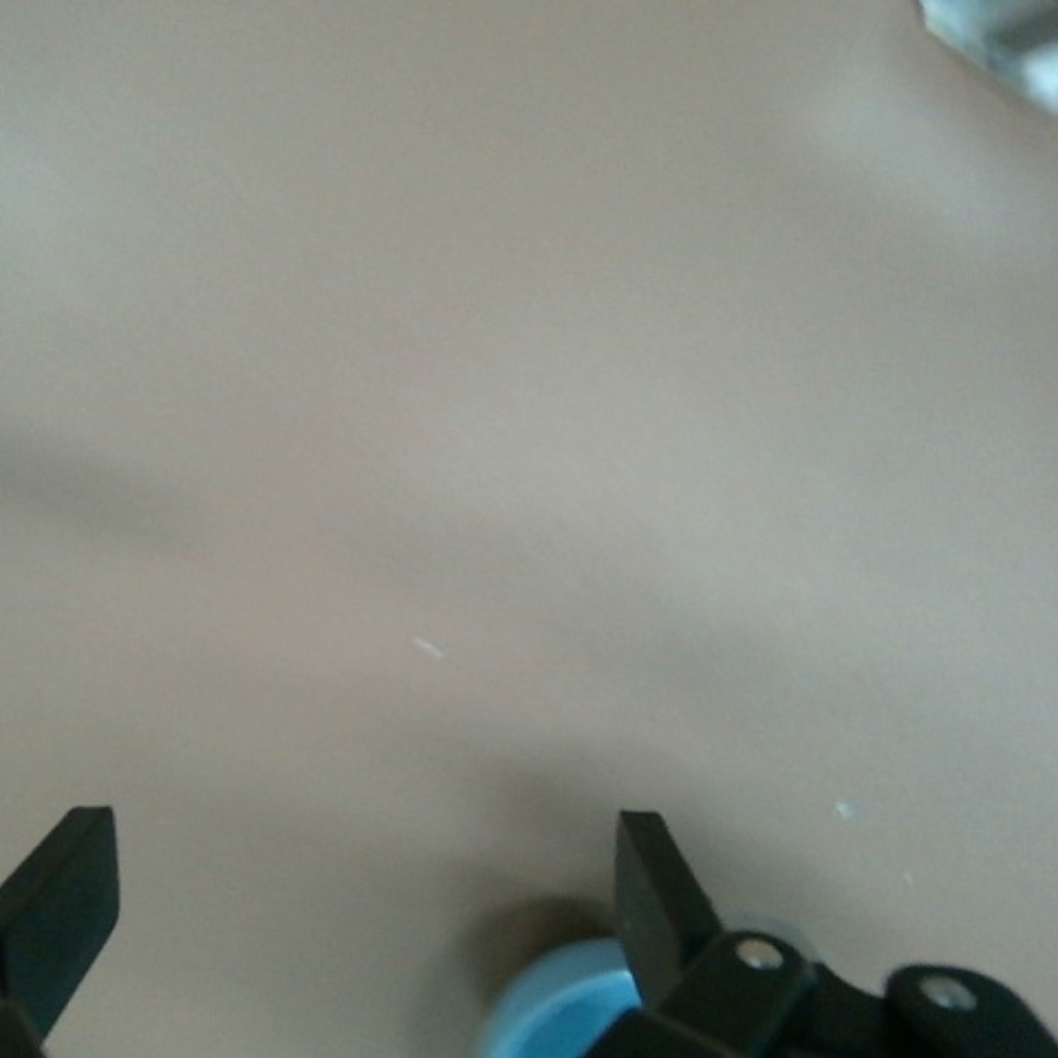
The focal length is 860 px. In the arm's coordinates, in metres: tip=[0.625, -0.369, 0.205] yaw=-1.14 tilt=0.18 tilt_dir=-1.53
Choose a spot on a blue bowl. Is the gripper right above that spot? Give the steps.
Blue bowl: pixel (567, 1003)
Spot straight below the gripper: (315, 615)
Offset right in the picture ≈ 0.103 m
Offset up in the picture ≈ -0.176 m
Picture right, in the arm's axes = (cos(yaw), sin(yaw)) = (cos(-1.14), sin(-1.14)) = (0.418, -0.909)
Picture up, in the arm's axes = (-sin(yaw), cos(yaw)) = (0.909, 0.418)
Move = offset right × picture right + offset up × picture up = 0.103 × (0.418, -0.909) + (-0.176) × (0.909, 0.418) = (-0.117, -0.167) m
Target = tip + move = (0.625, -0.369) + (-0.117, -0.167) = (0.508, -0.536) m
Distance to move = √((-0.117)² + (-0.167)²) = 0.204 m
Lined up (within 0.02 m)? 0.204 ≥ 0.02, so no
